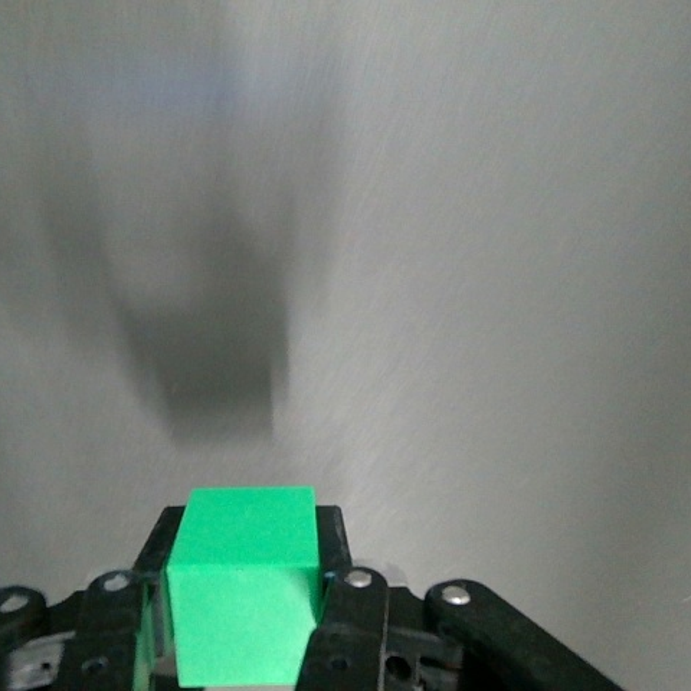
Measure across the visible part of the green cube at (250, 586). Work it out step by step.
True size ≈ 3.3 cm
Opposite edges: (167, 586), (318, 586)
Size in the image = 318 − 167 = 151 px
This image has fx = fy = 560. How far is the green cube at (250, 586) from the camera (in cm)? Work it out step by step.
Distance = focal length × true size ÷ size in the image = 560 × 3.3 ÷ 151 = 12.2 cm
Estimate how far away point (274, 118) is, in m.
0.163
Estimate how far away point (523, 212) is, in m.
0.178
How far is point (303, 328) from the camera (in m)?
0.188
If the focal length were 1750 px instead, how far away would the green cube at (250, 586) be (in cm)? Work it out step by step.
Distance = focal length × true size ÷ size in the image = 1750 × 3.3 ÷ 151 = 38.2 cm
